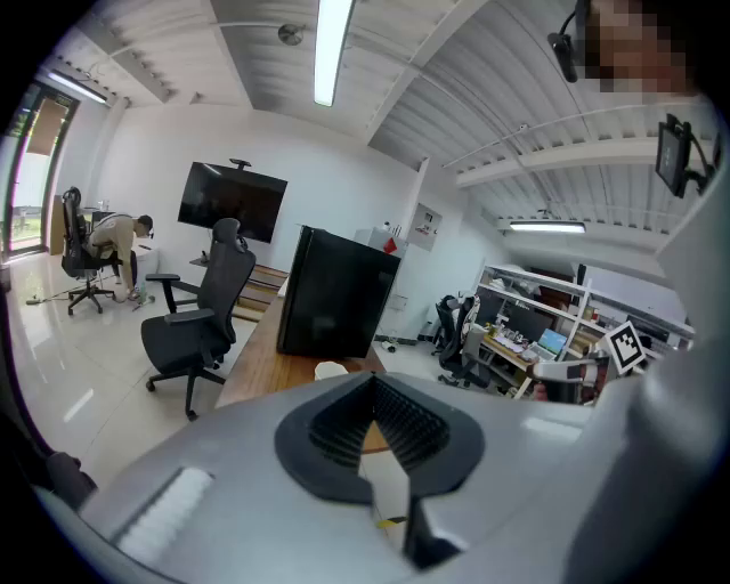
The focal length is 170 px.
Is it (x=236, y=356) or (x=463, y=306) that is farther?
(x=463, y=306)

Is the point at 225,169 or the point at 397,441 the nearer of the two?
the point at 397,441

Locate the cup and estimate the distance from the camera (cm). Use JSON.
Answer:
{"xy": [331, 370], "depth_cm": 52.4}

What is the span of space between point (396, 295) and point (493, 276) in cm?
240.1

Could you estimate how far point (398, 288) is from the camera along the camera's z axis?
96.53 inches

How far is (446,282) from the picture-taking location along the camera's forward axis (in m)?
2.753

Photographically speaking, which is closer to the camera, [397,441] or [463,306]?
[397,441]

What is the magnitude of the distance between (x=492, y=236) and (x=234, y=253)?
4116 mm

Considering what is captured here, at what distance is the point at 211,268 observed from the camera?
36.62 inches

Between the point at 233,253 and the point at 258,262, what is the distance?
4.019 feet

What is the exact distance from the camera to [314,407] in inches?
2.62

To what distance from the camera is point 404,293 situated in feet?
8.237

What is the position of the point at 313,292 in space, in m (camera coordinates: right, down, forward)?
(-0.188, 0.006, 0.577)

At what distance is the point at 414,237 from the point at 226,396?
2.477 metres

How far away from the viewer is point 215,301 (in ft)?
2.888

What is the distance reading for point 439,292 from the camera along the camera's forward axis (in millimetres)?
2754

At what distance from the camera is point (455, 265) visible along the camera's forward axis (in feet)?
8.986

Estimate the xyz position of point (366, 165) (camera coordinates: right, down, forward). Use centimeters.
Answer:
(-1.2, -171.3, 205.5)
